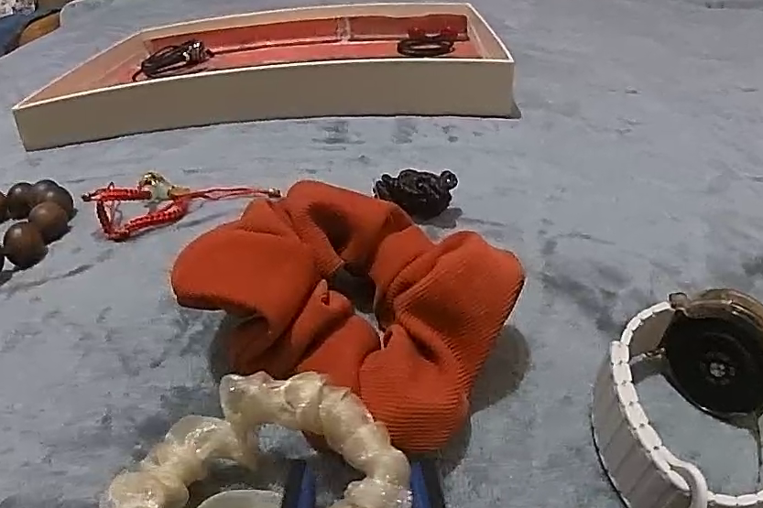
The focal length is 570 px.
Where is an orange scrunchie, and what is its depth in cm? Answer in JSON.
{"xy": [444, 299], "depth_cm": 14.1}
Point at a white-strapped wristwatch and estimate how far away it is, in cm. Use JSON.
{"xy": [719, 345], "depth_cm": 14.3}
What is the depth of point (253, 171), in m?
0.263
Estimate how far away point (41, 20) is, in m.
1.591
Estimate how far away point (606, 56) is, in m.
0.432
